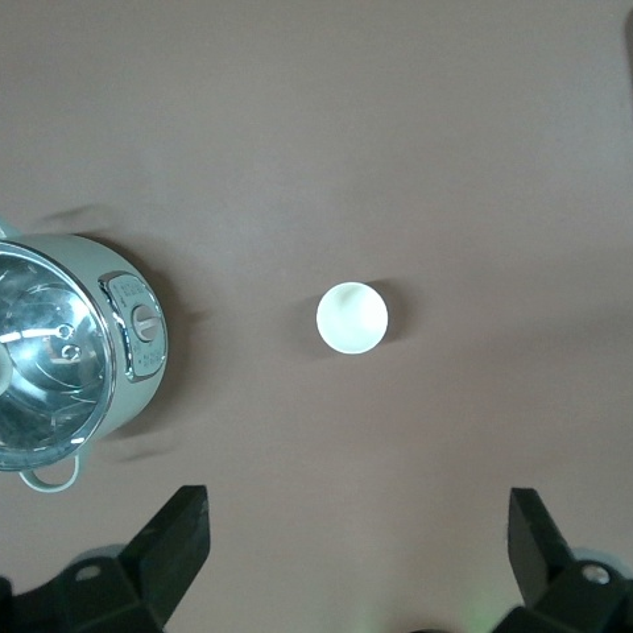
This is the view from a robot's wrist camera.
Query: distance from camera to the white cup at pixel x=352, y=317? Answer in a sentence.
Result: The white cup at pixel x=352, y=317 is at a depth of 58.4 centimeters.
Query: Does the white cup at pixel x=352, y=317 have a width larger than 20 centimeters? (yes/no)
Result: no
